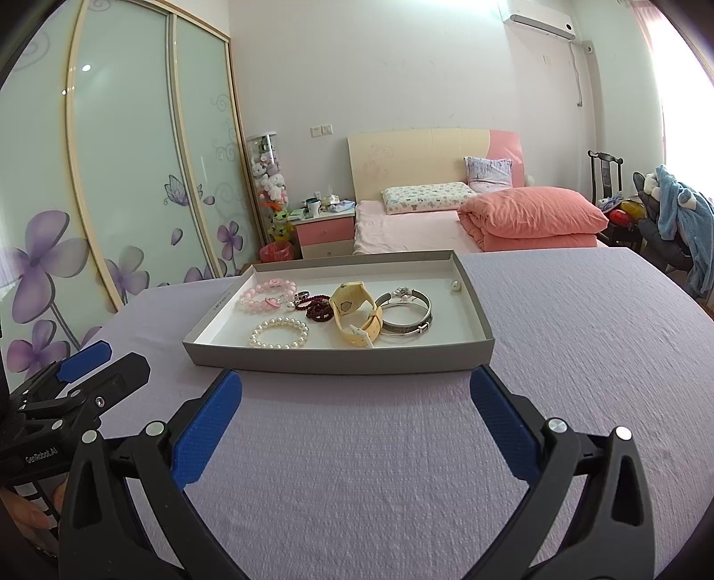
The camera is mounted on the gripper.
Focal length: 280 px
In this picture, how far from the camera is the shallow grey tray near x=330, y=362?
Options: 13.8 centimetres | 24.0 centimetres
24.0 centimetres
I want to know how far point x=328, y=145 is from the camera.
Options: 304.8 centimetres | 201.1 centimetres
201.1 centimetres
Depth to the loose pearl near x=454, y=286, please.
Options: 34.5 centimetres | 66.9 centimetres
34.5 centimetres
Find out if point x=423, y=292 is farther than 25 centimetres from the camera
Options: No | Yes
Yes
